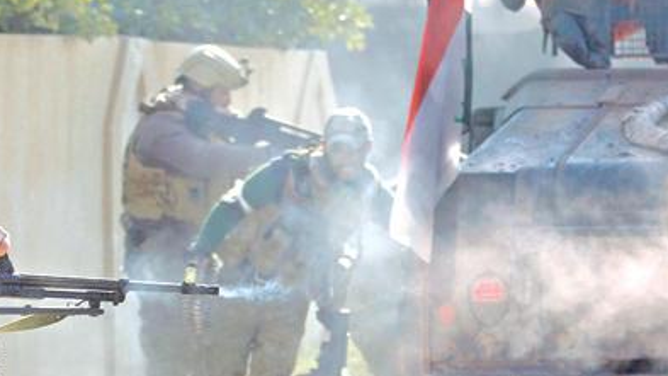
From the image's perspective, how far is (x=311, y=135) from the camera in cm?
1129

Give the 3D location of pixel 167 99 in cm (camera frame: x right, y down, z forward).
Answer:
(-81, -43, 1097)

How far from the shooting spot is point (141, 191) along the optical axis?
10.9m

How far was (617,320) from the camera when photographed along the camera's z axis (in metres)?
7.77

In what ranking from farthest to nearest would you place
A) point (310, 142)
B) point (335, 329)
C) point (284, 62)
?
point (284, 62) → point (310, 142) → point (335, 329)

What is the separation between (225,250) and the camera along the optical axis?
982 centimetres

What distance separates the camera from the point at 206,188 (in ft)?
35.8

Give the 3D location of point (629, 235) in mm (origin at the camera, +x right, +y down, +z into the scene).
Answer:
(1019, 164, 7787)

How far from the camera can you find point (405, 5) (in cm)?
2595

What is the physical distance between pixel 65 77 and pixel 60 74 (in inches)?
2.4

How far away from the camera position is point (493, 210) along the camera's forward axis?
7.94m

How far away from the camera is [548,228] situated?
25.8 feet

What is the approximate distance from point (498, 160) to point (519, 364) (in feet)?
2.64

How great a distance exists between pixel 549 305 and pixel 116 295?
2.27m

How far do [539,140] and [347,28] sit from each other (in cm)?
736

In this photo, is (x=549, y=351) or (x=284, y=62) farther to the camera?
(x=284, y=62)

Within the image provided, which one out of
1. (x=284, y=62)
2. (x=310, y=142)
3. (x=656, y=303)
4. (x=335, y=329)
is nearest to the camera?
(x=656, y=303)

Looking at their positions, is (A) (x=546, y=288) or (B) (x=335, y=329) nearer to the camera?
(A) (x=546, y=288)

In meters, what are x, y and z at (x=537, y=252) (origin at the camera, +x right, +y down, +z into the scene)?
(0.71, 0.22, 7.84)

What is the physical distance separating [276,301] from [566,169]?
83.7 inches

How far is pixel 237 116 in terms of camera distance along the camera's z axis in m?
11.2

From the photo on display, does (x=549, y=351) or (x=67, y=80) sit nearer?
(x=549, y=351)

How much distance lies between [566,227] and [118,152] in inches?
193
